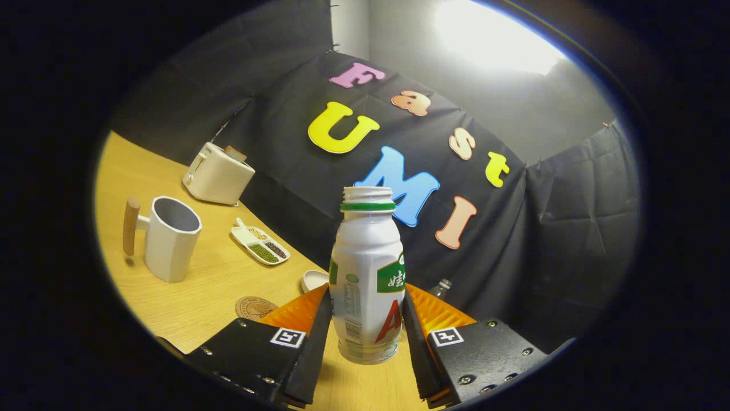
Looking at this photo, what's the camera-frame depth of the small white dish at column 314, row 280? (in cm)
45.0 centimeters

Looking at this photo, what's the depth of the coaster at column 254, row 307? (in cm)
23.1 centimeters

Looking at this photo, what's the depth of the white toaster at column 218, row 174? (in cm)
44.5 centimeters

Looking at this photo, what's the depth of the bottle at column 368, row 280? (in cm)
10.6 centimeters

